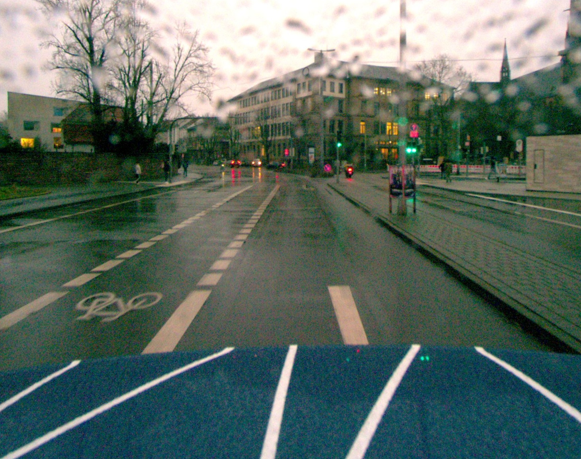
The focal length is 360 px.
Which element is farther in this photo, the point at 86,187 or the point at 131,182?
the point at 131,182

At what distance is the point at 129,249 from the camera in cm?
760

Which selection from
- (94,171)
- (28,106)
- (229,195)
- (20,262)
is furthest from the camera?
(28,106)

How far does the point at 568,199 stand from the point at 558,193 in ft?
1.58

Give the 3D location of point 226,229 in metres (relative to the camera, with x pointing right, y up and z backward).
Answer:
(-1.62, 0.04, -9.42)

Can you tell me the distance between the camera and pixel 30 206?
46.1 ft

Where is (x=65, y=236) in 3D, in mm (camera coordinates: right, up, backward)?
(-5494, -123, -9074)

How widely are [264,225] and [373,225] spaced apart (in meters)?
2.84

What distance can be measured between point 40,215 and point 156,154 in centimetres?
2295

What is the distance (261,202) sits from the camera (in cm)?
1502

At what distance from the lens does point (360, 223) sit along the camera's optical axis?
9.60 metres

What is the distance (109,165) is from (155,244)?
24.2 metres

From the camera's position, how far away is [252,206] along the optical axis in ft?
45.9

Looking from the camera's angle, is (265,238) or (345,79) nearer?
(265,238)

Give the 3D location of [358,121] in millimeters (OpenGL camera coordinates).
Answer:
(14671, 23274, -75207)

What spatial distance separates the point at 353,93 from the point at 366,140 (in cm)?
1669

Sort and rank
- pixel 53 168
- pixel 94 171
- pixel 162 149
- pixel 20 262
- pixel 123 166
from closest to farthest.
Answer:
pixel 20 262 < pixel 53 168 < pixel 94 171 < pixel 123 166 < pixel 162 149

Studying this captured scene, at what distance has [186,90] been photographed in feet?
108

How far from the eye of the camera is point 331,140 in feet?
239

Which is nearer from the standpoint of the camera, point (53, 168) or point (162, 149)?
point (53, 168)

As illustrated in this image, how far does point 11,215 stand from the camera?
12.0m

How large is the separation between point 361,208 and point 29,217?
11.0 meters

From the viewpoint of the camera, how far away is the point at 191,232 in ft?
30.3
